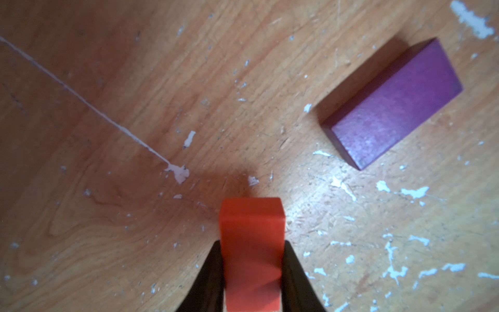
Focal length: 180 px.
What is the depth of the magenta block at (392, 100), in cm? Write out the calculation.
Actual size ≈ 3.0 cm
Endpoints: (374, 78), (414, 128)
Size in the image = √((414 - 374)² + (128 - 78)²) = 64 px
Distance from the camera = focal length · actual size / size in the image = 180 · 3.0 / 64 = 8.4 cm
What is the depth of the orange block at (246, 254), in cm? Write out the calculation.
Actual size ≈ 2.8 cm
Endpoints: (222, 254), (283, 254)
Size in the image = 283 - 222 = 61 px
Distance from the camera = focal length · actual size / size in the image = 180 · 2.8 / 61 = 8.3 cm
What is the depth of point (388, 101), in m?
0.08
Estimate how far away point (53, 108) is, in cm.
9.4
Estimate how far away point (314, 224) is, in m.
0.11
